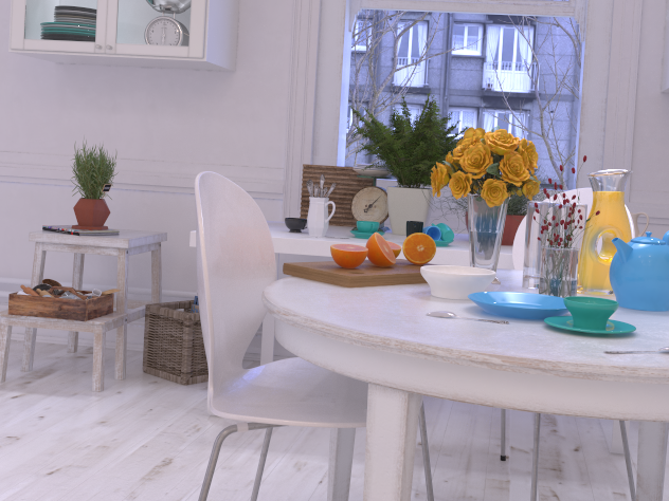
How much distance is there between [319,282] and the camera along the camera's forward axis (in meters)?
1.91

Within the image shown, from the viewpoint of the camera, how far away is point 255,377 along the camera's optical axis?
6.30ft

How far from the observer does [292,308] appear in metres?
1.58

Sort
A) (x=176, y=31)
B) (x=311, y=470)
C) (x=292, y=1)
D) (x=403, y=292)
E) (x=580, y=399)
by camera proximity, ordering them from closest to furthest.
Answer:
(x=580, y=399)
(x=403, y=292)
(x=311, y=470)
(x=176, y=31)
(x=292, y=1)

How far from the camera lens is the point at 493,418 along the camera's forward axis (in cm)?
333

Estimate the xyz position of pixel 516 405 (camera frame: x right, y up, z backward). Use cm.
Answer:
(25, -21, -129)

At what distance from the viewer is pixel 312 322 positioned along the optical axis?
1473 mm

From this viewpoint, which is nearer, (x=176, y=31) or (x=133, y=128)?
(x=176, y=31)

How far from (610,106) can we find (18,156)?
8.51ft

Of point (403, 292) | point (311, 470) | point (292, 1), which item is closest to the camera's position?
point (403, 292)

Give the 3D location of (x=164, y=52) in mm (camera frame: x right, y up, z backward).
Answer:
(-666, 781, -3705)

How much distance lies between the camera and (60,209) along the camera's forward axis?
4268 mm

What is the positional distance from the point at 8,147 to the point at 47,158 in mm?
189

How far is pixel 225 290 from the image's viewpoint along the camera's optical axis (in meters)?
1.89

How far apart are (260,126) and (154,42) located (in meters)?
0.60

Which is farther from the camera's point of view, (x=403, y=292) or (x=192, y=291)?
(x=192, y=291)

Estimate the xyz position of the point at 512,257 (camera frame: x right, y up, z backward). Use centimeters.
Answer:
(52, -2, -274)

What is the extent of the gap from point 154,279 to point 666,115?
222 cm

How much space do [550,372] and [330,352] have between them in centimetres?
37

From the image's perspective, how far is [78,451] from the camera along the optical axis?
279 cm

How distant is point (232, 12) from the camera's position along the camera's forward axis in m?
3.95

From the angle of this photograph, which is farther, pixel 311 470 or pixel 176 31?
pixel 176 31

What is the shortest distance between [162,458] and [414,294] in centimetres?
125
